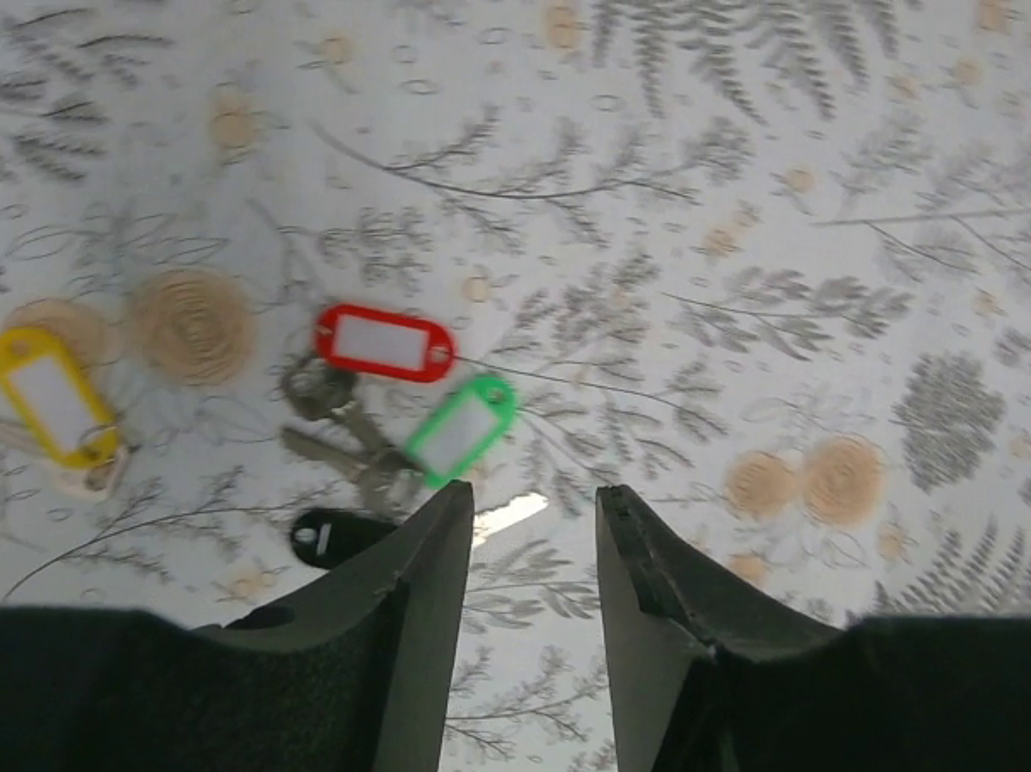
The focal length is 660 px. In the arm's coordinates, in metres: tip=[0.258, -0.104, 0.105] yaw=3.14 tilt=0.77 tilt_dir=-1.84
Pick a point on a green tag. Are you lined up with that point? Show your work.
Green tag: pixel (477, 415)
Going straight down, the gripper lands at: (468, 431)
Offset right in the picture: about 0.004 m
Offset up in the picture: about 0.006 m
Picture right, in the arm's axes = (cos(yaw), sin(yaw)) = (cos(3.14), sin(3.14)) = (-1.000, 0.002)
Picture up, in the arm's axes = (-sin(yaw), cos(yaw)) = (-0.002, -1.000)
Move = offset right * picture right + offset up * picture up = 0.004 * (-1.000, 0.002) + 0.006 * (-0.002, -1.000) = (-0.004, -0.006) m
New position = tip + move = (0.258, -0.104) + (-0.004, -0.006) = (0.254, -0.110) m
Distance to move = sqrt((-0.004)^2 + (-0.006)^2) = 0.007 m
Lined up (within 0.02 m)? 0.007 < 0.02, so yes
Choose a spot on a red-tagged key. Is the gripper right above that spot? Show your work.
Red-tagged key: pixel (359, 339)
Going straight down, the gripper lands at: (468, 431)
Offset right in the picture: about -0.037 m
Offset up in the picture: about 0.034 m
Picture right, in the arm's axes = (cos(yaw), sin(yaw)) = (cos(3.14), sin(3.14)) = (-1.000, 0.002)
Picture up, in the arm's axes = (-sin(yaw), cos(yaw)) = (-0.002, -1.000)
Move = offset right * picture right + offset up * picture up = -0.037 * (-1.000, 0.002) + 0.034 * (-0.002, -1.000) = (0.037, -0.034) m
New position = tip + move = (0.258, -0.104) + (0.037, -0.034) = (0.295, -0.138) m
Distance to move = sqrt(0.037^2 + (-0.034)^2) = 0.050 m
Lined up (within 0.02 m)? 0.050 >= 0.02, so no
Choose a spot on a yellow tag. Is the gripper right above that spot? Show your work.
Yellow tag: pixel (41, 378)
Going straight down, the gripper lands at: (468, 431)
Offset right in the picture: about -0.134 m
Offset up in the picture: about 0.022 m
Picture right, in the arm's axes = (cos(yaw), sin(yaw)) = (cos(3.14), sin(3.14)) = (-1.000, 0.002)
Picture up, in the arm's axes = (-sin(yaw), cos(yaw)) = (-0.002, -1.000)
Move = offset right * picture right + offset up * picture up = -0.134 * (-1.000, 0.002) + 0.022 * (-0.002, -1.000) = (0.134, -0.022) m
New position = tip + move = (0.258, -0.104) + (0.134, -0.022) = (0.392, -0.126) m
Distance to move = sqrt(0.134^2 + (-0.022)^2) = 0.136 m
Lined up (within 0.02 m)? 0.136 >= 0.02, so no
